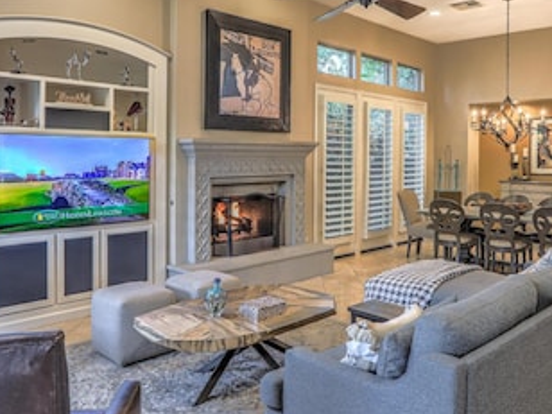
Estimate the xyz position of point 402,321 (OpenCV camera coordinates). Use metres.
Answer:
(0.65, 0.57, 2.68)

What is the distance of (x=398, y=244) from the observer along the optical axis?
868 centimetres

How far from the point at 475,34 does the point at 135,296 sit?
739 cm

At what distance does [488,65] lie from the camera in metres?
8.56

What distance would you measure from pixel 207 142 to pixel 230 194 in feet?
2.66

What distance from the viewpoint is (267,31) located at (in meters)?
6.18

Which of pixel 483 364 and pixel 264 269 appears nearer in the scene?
pixel 483 364

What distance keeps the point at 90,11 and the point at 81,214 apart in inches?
76.6

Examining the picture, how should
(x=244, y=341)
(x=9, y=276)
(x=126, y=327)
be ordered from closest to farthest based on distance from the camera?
(x=244, y=341) → (x=126, y=327) → (x=9, y=276)

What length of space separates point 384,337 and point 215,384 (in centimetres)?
158

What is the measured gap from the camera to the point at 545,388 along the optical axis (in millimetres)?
2433

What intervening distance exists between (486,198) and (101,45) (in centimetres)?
568

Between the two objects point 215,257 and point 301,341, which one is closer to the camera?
point 301,341

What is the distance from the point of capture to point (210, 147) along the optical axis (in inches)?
221

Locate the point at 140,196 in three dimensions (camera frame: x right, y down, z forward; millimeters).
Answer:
(-1394, -136, 5384)

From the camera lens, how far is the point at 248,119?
20.0 ft

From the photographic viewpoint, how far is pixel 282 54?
20.9 feet

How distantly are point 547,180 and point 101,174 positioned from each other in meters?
7.21

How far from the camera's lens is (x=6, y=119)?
4.52 metres

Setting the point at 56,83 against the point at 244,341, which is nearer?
the point at 244,341

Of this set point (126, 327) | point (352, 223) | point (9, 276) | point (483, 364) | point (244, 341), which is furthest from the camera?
point (352, 223)

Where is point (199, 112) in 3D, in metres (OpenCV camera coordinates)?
(-0.85, -1.09, 5.71)

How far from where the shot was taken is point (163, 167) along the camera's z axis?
5.52 m
